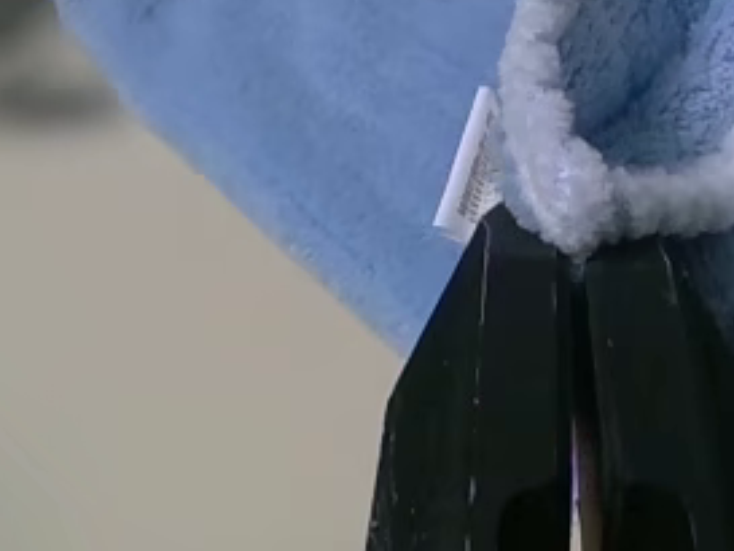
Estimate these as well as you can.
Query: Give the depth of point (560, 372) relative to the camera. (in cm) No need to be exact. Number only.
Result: 9
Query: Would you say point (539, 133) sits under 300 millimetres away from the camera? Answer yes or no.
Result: yes
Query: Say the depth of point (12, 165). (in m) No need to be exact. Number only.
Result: 0.31
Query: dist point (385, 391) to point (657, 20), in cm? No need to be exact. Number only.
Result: 11
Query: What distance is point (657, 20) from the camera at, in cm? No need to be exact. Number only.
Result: 13
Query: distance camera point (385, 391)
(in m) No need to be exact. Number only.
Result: 0.22
